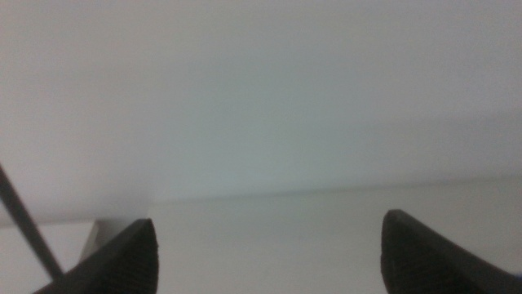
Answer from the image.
### Given the gripper's current pointing direction, how far ahead of the fingertips is the thin dark rod? Answer in a sentence.
The along-axis distance from the fingertips to the thin dark rod works out to 10.9 inches.

### teleop check: sideways distance from claw to the thin dark rod? Answer in a sentence.
Centering the tool tip on the thin dark rod calls for a sideways translation of 11.3 inches to the left.

